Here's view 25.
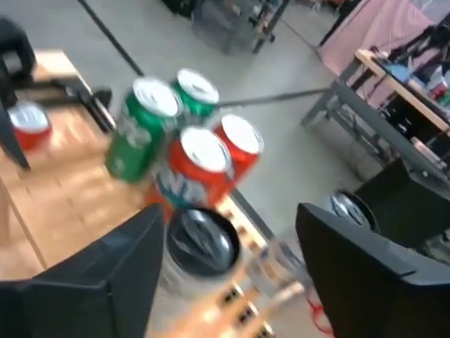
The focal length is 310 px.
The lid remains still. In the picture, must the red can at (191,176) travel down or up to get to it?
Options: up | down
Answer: up
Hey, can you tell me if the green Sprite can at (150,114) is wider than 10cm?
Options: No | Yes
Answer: No
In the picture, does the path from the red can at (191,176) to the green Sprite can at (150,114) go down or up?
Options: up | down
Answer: up
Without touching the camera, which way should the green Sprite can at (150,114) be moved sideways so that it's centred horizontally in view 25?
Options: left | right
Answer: right
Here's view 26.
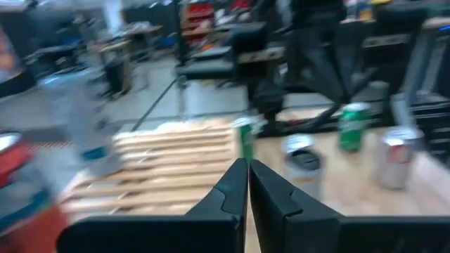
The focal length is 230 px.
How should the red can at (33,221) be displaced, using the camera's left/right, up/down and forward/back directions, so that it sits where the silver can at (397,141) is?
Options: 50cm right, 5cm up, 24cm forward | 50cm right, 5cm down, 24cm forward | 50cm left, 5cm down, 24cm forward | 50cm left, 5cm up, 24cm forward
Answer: 50cm right, 5cm up, 24cm forward
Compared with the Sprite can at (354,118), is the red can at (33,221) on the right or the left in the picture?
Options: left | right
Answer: left
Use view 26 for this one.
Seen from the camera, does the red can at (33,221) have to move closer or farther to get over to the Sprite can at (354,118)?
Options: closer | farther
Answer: farther
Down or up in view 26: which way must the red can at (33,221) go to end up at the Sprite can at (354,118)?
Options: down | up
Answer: up
